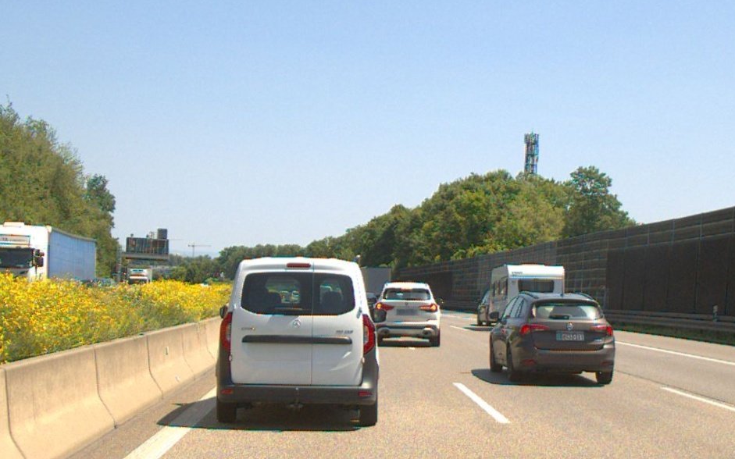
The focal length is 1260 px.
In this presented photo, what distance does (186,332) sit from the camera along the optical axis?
66.6 feet

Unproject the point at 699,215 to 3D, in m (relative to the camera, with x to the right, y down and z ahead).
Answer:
(14.06, -0.57, 53.52)

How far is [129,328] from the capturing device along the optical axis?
15.9 metres

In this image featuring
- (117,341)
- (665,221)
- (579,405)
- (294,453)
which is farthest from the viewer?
(665,221)

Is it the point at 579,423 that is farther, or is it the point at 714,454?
the point at 579,423

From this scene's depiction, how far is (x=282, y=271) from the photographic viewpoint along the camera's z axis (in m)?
12.8

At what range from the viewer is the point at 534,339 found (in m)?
20.1

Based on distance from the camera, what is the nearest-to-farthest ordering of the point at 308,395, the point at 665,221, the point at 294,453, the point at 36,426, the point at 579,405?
the point at 36,426
the point at 294,453
the point at 308,395
the point at 579,405
the point at 665,221

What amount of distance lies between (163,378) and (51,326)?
4.82 metres

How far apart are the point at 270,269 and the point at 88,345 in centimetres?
210

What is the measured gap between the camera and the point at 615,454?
11610mm

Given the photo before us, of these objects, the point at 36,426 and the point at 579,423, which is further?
the point at 579,423

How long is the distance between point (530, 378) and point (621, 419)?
20.8 feet

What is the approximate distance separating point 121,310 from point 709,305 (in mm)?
39214

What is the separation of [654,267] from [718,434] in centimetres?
4669

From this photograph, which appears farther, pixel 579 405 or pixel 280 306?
pixel 579 405

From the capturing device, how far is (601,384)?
67.5 ft

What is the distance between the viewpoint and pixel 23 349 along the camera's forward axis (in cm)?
1167

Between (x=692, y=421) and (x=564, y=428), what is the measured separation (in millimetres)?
2020

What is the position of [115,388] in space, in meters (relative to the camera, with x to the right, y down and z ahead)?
(-2.79, 1.68, 13.89)

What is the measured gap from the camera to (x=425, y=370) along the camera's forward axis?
77.3ft

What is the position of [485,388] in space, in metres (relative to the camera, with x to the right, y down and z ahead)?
(1.83, 2.35, 19.45)

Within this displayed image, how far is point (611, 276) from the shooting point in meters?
67.6
